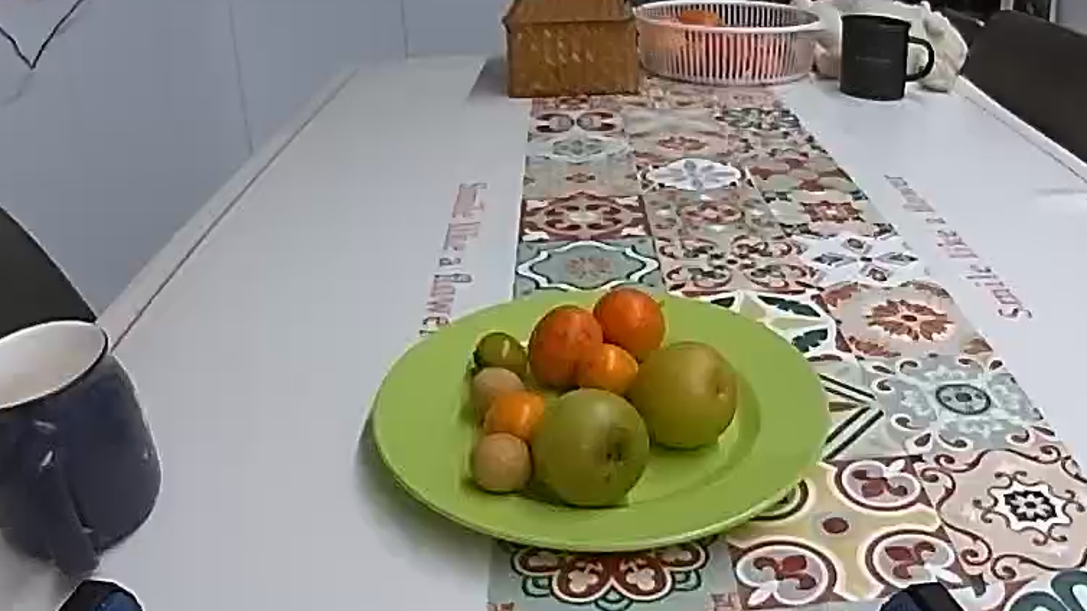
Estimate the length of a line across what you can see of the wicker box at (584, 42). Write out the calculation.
True size ≈ 15.5 cm
Edge pixels: (508, 45), (638, 41)
Size in pixels = √((638 - 508)² + (45 - 41)²) = 130 px
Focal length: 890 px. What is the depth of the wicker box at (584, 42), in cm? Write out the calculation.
Distance from the camera = focal length × true size / size in pixels = 890 × 15.5 / 130 = 106.1 cm
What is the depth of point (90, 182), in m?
1.388
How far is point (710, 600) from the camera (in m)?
0.335
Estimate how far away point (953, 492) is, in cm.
37.6
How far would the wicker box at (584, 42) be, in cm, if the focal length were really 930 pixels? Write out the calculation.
Distance from the camera = focal length × true size / size in pixels = 930 × 15.5 / 130 = 110.9 cm
